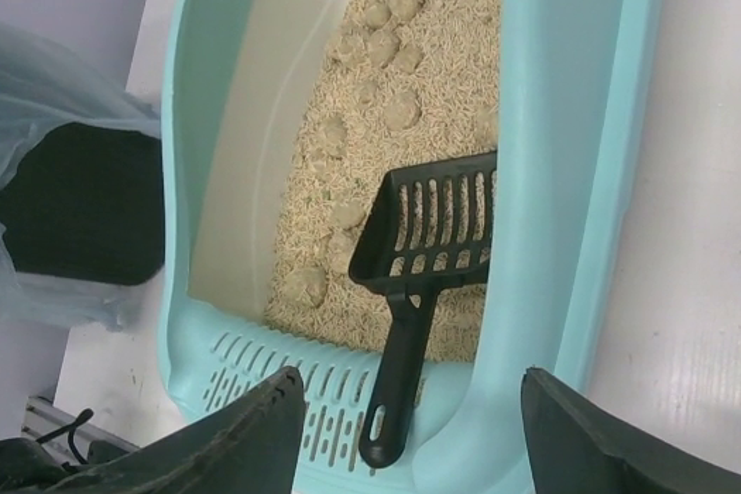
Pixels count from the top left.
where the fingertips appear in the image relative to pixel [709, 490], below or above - above
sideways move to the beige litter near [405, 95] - 9 mm to the left
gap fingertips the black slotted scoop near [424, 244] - 238 mm
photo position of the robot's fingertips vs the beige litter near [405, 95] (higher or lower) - lower
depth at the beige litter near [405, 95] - 414 mm
